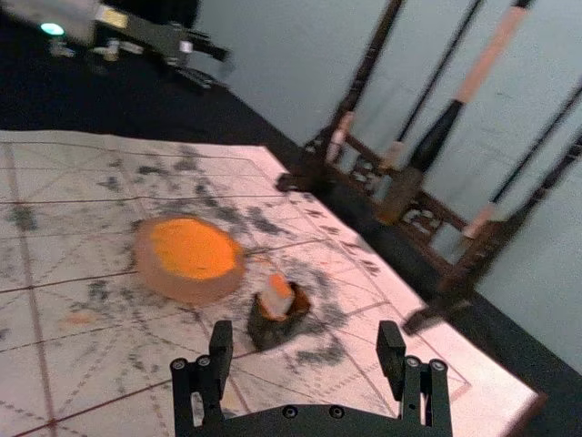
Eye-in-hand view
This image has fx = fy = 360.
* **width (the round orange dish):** 8.9 cm.
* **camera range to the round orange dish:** 29.3 cm.
